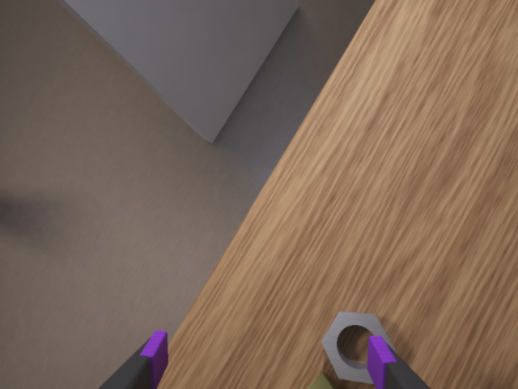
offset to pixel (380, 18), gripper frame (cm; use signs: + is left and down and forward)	[-10.0, -20.4, 17.9]
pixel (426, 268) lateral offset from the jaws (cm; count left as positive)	-10.8
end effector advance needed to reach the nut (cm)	5.6
